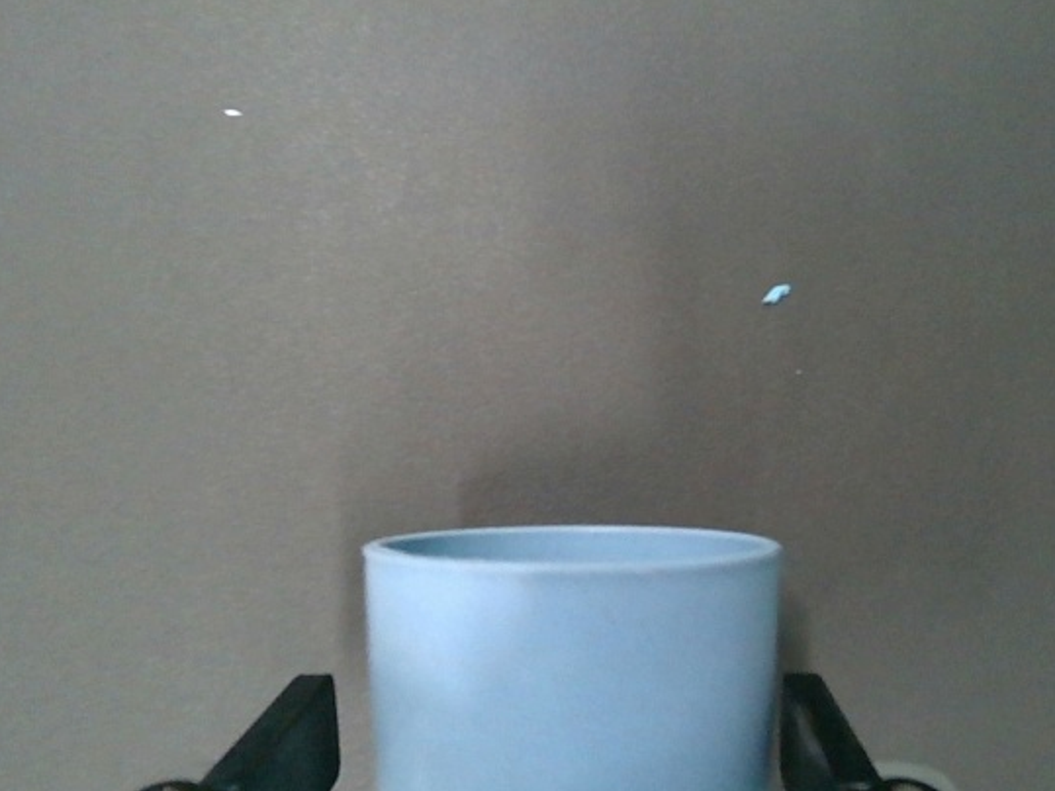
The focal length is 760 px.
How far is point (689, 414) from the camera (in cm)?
19.0
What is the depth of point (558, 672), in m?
0.11
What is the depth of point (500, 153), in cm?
19.9
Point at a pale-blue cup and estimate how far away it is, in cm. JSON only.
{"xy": [574, 676], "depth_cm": 11.3}
